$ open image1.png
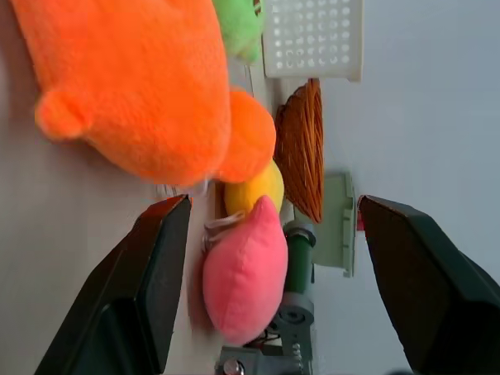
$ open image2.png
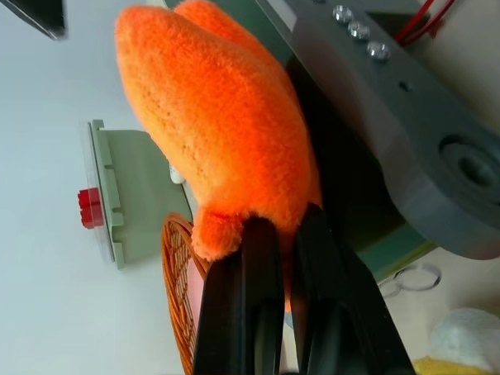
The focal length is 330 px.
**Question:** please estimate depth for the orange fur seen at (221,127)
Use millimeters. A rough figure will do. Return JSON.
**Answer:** {"answer_mm": 80}

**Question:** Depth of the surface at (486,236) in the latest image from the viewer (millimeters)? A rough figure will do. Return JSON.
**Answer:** {"answer_mm": 69}

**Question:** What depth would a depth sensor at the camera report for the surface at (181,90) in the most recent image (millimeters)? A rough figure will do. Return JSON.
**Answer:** {"answer_mm": 83}

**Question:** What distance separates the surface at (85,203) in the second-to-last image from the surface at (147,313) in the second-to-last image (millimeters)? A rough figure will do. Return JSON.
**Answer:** {"answer_mm": 75}

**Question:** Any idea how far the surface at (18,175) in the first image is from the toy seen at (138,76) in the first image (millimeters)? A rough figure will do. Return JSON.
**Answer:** {"answer_mm": 47}

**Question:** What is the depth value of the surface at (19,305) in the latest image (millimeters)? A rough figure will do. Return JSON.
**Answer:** {"answer_mm": 532}

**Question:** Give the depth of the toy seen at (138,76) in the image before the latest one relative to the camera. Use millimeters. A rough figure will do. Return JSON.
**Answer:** {"answer_mm": 102}

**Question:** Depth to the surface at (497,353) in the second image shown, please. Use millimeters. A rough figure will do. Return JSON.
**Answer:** {"answer_mm": 120}

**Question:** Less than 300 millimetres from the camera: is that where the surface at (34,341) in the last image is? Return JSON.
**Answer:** {"answer": false}

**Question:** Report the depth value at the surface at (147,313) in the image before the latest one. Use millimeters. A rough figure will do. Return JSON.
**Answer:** {"answer_mm": 63}

